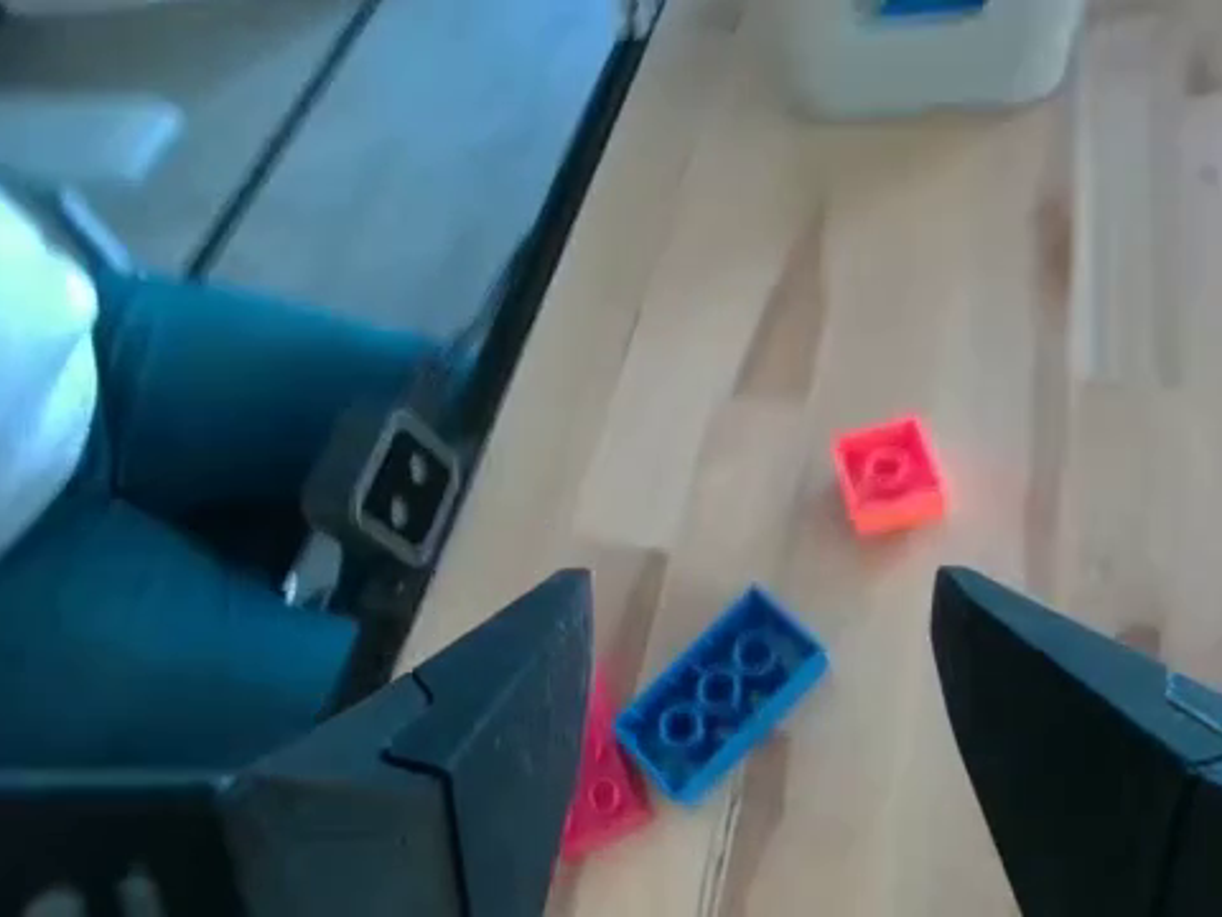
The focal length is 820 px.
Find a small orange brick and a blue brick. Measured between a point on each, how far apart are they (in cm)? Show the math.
Small orange brick: pixel (887, 477), depth ≈ 28.0 cm
Blue brick: pixel (724, 689), depth ≈ 25.9 cm
Offset across the image ≈ 8.7 cm
Depth offset = 28.0 - 25.9 = 2.1 cm
Total distance = √(offset across the image² + depth offset²) = √(8.7² + 2.1²) = 8.9 cm
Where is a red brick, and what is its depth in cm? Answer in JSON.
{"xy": [604, 783], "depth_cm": 24.9}
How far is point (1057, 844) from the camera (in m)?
0.076
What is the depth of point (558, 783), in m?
0.088
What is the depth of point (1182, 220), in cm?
32.2
